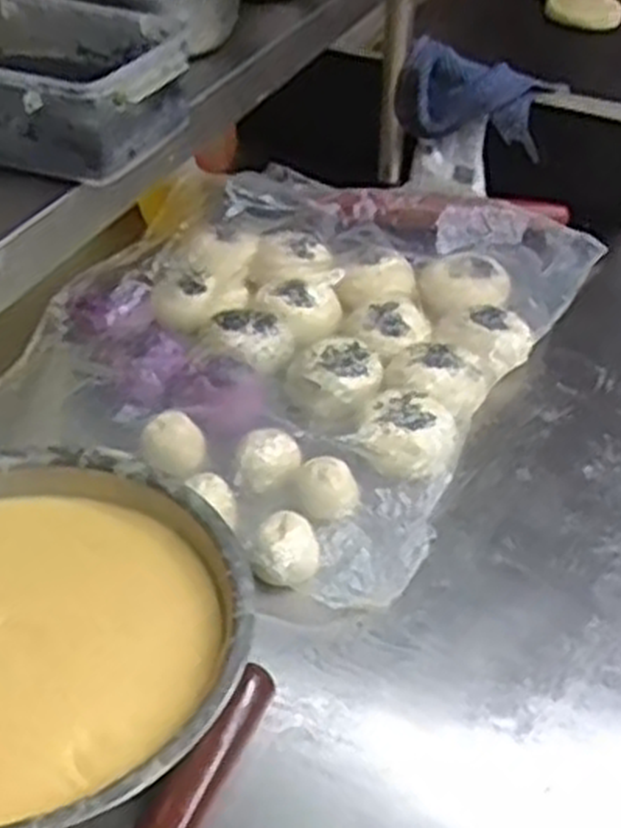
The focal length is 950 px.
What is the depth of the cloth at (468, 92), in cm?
117.7
